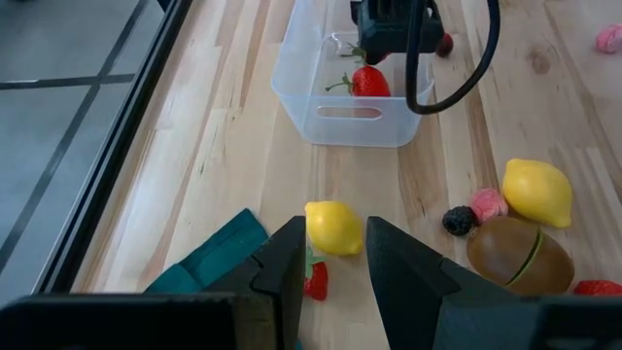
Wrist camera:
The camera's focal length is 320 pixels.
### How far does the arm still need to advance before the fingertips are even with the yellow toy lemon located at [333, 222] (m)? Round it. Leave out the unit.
0.14

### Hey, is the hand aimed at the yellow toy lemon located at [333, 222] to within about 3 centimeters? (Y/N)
N

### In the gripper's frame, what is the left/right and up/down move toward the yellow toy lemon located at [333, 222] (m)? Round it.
right by 0.01; down by 0.07

